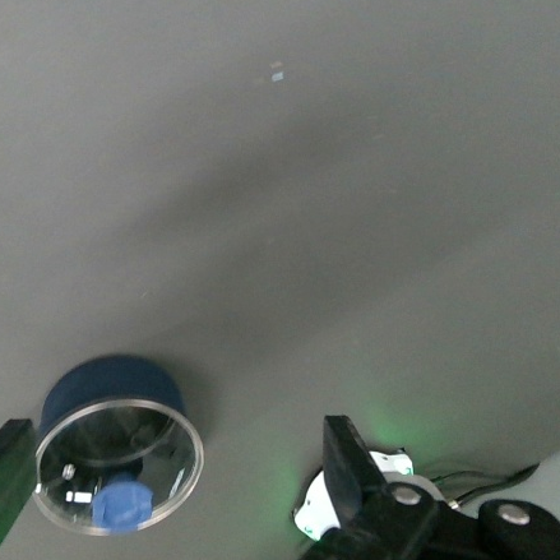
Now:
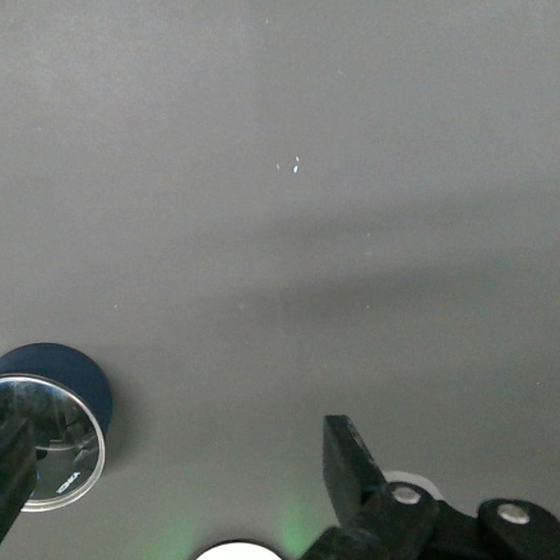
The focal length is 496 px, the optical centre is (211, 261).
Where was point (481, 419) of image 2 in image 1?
[528, 252]
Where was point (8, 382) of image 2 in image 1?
[75, 420]
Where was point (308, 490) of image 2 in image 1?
[389, 384]
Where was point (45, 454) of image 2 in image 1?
[141, 465]
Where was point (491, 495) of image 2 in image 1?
[553, 316]
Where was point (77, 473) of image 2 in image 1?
[183, 468]
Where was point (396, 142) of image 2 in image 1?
[372, 3]
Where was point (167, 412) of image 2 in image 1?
[234, 373]
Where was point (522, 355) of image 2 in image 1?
[551, 176]
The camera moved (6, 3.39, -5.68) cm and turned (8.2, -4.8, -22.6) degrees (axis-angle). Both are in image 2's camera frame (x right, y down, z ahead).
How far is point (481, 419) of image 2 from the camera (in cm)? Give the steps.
In image 1: (528, 252)
Lens distortion: small
Without the rotation = (528, 252) rotated by (-8.2, 4.8, 22.6) degrees = (561, 466)
Shift in x = 561 - 481 = 80 px
Pixels from centre = 561 - 211 = 350 px
Depth = (focal length * move right - pixels from centre * move ahead) / shift = (496 * 6 - 350 * (-5.68)) / 80 = (2976 - (-1988)) / 80 = 4964 / 80 = 62.0 cm
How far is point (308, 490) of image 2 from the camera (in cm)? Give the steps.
In image 1: (389, 384)
Lens distortion: small
Without the rotation = (389, 384) rotated by (-8.2, 4.8, 22.6) degrees = (366, 540)
Shift in x = 366 - 308 = 58 px
Pixels from centre = 366 - 211 = 155 px
Depth = (focal length * move right - pixels from centre * move ahead) / shift = (496 * 6 - 155 * (-5.68)) / 58 = (2976 - (-880.4)) / 58 = 3856.4 / 58 = 66.5 cm
